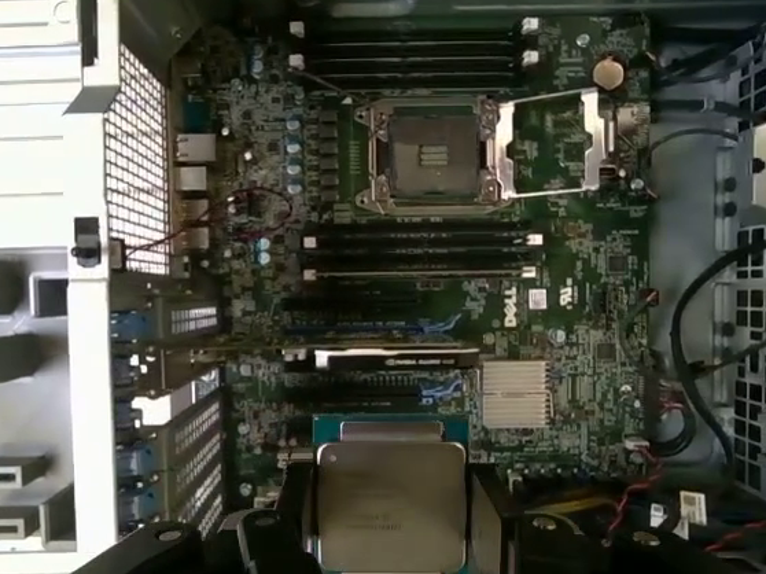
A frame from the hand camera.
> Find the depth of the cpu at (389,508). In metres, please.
0.156 metres
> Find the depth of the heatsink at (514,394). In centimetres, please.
35.9 centimetres
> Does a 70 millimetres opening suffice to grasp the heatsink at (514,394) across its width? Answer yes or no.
yes
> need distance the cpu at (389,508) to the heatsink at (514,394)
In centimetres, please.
22.6 centimetres
